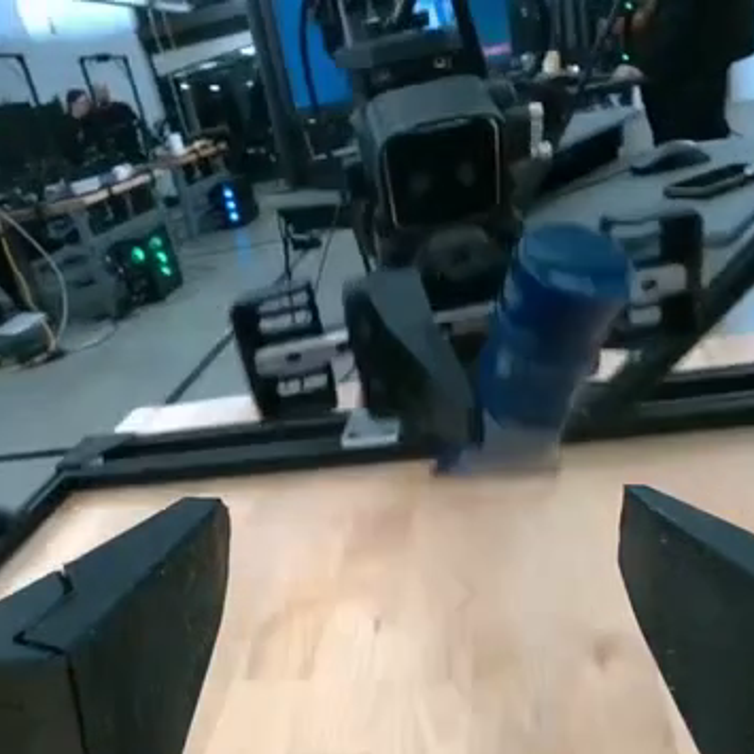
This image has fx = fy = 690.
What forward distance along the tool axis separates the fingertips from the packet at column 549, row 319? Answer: Still 2.7in.
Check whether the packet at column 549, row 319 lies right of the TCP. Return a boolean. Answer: true
